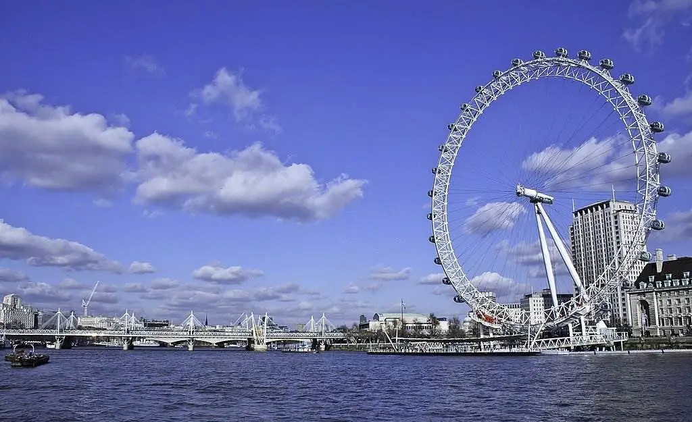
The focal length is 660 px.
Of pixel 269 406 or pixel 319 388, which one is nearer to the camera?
pixel 269 406

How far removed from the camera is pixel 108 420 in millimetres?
35250

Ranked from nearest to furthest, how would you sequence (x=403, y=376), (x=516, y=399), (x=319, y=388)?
(x=516, y=399) < (x=319, y=388) < (x=403, y=376)

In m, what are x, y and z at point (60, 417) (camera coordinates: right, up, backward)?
(-15.65, -11.33, -36.28)

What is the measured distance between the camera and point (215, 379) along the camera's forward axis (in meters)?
64.0

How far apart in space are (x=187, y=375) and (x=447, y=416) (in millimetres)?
43288

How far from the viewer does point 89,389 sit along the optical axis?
173ft

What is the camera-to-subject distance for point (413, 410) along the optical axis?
38.2 meters

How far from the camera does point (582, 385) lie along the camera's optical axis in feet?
159

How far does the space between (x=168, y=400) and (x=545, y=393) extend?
2546cm

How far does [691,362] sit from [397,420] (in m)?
54.1

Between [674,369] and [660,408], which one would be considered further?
[674,369]

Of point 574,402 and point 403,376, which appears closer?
point 574,402

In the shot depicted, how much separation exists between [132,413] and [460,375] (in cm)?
3548

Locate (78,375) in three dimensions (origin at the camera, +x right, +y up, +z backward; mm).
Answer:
(-28337, -17410, -70188)

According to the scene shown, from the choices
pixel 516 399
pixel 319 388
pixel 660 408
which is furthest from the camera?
pixel 319 388

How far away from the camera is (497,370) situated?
69.4 metres

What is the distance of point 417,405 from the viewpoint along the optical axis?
41031 mm

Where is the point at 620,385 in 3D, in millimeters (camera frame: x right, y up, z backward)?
(19662, -12558, -47500)

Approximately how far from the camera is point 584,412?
3488cm

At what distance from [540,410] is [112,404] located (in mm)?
26681

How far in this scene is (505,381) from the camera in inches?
2156

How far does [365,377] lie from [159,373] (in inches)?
973
